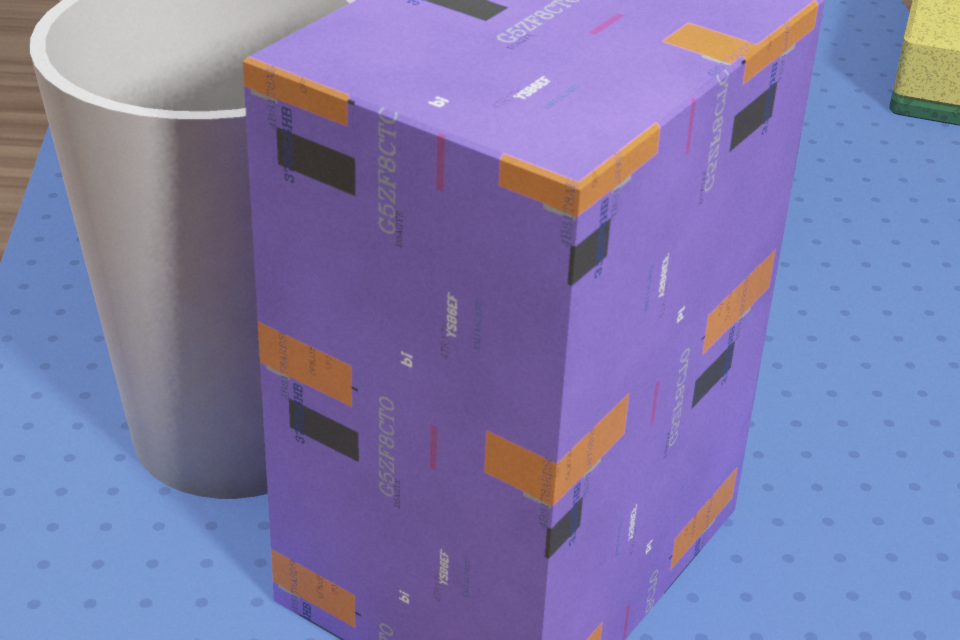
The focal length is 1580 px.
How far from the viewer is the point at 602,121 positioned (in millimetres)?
253

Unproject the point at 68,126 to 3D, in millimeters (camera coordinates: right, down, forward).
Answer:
(-81, -38, 312)

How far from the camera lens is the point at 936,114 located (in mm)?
529

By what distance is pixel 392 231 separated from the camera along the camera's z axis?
265 millimetres

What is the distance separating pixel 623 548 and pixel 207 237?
0.104 metres

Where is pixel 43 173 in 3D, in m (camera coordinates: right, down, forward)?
(-0.134, -0.045, 0.485)

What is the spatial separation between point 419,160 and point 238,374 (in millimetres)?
107

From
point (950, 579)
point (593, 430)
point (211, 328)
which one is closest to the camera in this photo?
point (593, 430)

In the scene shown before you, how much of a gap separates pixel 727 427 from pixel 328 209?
115 millimetres

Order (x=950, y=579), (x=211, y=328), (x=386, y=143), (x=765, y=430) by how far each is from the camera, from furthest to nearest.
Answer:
1. (x=765, y=430)
2. (x=950, y=579)
3. (x=211, y=328)
4. (x=386, y=143)

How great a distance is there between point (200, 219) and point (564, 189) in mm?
102

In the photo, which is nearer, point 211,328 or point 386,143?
point 386,143

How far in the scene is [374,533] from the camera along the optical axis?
1.015 ft

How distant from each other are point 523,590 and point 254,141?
3.74 inches

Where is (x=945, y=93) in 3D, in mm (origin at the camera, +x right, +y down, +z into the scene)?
(154, -75, 524)

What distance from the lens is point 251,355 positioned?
1.119ft

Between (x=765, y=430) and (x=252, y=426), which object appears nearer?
(x=252, y=426)

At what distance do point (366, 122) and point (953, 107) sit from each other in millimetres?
326

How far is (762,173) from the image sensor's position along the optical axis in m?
0.302

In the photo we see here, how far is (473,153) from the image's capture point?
0.246 meters

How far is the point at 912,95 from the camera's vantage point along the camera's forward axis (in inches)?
20.80

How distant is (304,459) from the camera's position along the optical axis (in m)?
0.311
